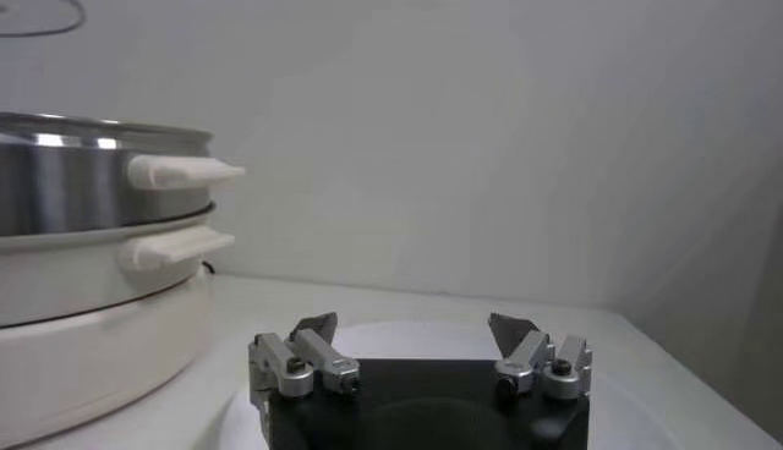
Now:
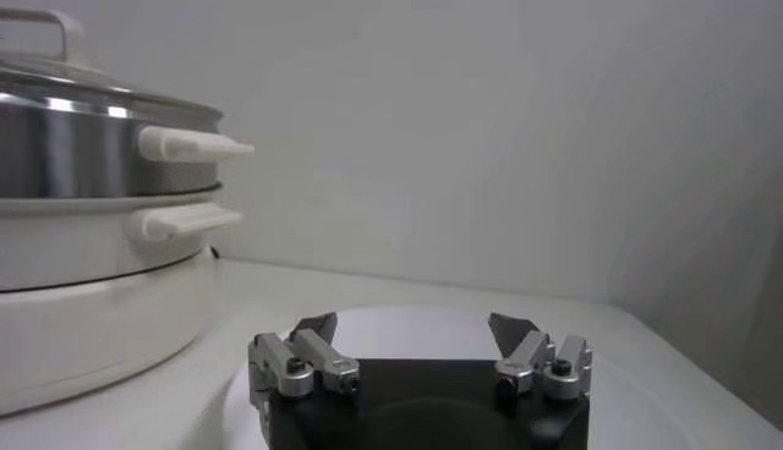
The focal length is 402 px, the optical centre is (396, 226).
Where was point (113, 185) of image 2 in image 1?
[104, 216]
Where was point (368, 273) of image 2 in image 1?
[365, 285]
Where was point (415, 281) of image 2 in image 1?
[412, 292]
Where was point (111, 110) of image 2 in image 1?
[101, 142]
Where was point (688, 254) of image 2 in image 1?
[683, 258]
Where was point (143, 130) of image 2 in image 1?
[132, 160]
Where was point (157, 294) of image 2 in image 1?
[151, 320]
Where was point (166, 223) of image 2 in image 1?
[158, 251]
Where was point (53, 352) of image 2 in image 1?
[47, 385]
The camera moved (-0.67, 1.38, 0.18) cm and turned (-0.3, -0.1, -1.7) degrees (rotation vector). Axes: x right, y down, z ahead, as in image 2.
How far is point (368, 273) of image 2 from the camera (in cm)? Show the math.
Match in image 1: (365, 285)
Lens distortion: small
Corrected for the turn = (365, 285) rotated by (0.3, 0.1, 1.7) degrees = (364, 282)
Parallax in y = 282 - 273 = 9 px, too small to triangulate
Depth ≈ 63.5 cm
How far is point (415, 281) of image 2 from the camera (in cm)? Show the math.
Match in image 1: (412, 292)
Lens distortion: small
Corrected for the turn = (412, 292) rotated by (0.3, 0.1, 1.7) degrees = (411, 290)
Parallax in y = 290 - 281 = 9 px, too small to triangulate
Depth ≈ 62.8 cm
